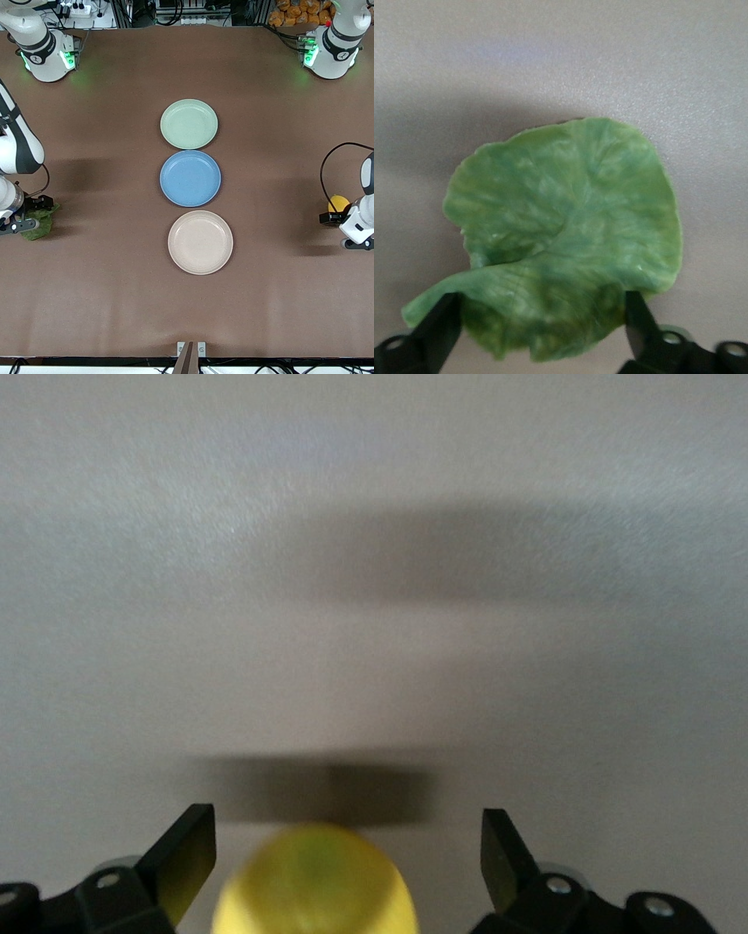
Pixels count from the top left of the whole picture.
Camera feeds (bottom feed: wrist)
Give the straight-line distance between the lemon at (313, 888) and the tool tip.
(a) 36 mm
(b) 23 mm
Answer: (a) 36 mm
